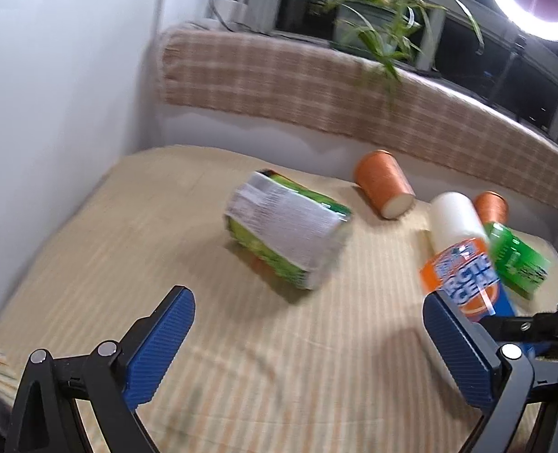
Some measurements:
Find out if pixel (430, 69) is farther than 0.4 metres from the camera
yep

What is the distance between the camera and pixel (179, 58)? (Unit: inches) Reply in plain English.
From the viewpoint of this photo, pixel (179, 58) is 15.5 inches away.

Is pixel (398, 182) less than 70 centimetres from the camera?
yep

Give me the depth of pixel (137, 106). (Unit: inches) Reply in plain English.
The camera sees pixel (137, 106) at a depth of 16.5 inches.

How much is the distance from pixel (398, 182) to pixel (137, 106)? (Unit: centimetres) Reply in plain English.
The distance of pixel (398, 182) from pixel (137, 106) is about 44.7 centimetres.

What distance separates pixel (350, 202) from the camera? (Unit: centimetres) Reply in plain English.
The range from the camera to pixel (350, 202) is 39.5 centimetres.

